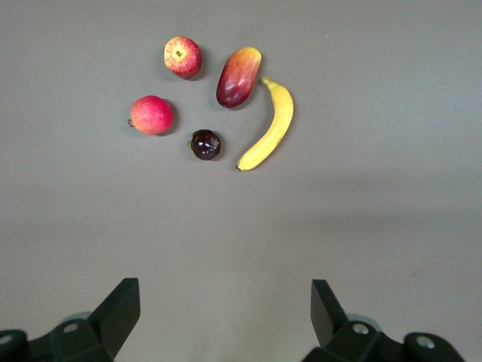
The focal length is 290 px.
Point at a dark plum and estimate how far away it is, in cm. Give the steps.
Pixel: (205, 143)
Endpoints: (194, 132), (216, 155)
Size in pixels = √((216 − 194)² + (155 − 132)²) = 32 px
Physical size ≈ 6.1 cm
Distance from the camera = focal length × physical size / size in pixels = 290 × 6.1 / 32 = 55.3 cm
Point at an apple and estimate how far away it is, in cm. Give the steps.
Pixel: (183, 56)
Endpoints: (164, 57), (201, 57)
Size in pixels = 201 − 164 = 37 px
Physical size ≈ 6.7 cm
Distance from the camera = focal length × physical size / size in pixels = 290 × 6.7 / 37 = 52.5 cm
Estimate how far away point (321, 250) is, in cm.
62.8
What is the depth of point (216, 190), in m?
0.624
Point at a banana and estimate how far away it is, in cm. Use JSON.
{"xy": [265, 146], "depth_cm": 56.8}
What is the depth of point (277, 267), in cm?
63.9
